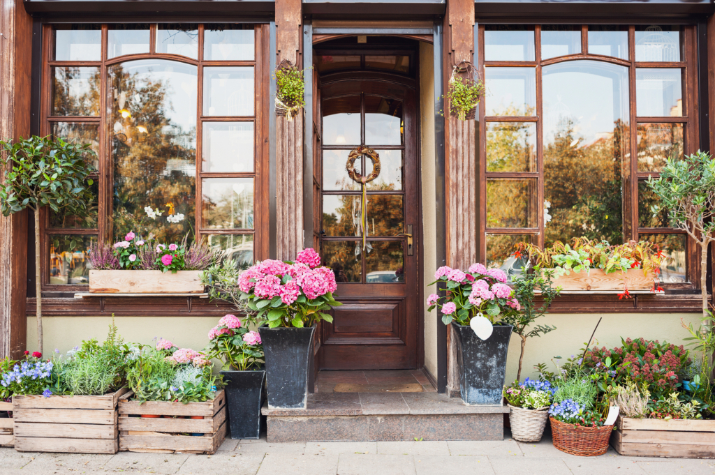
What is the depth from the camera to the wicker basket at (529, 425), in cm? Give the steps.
Edges: (509, 418), (548, 418)
True span across the view: about 27.4 cm
Span in the image = 548 - 509 = 39 px
Focal length: about 450 px
Distance from the camera = focal length * true span / span in the image = 450 * 27.4 / 39 = 316.2 cm
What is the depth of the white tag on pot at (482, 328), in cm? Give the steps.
Edges: (473, 317), (489, 336)
True span across the view: about 18.1 cm
Span in the image = sqrt((489 - 473)^2 + (336 - 317)^2) = 25 px
Distance from the camera = focal length * true span / span in the image = 450 * 18.1 / 25 = 325.8 cm
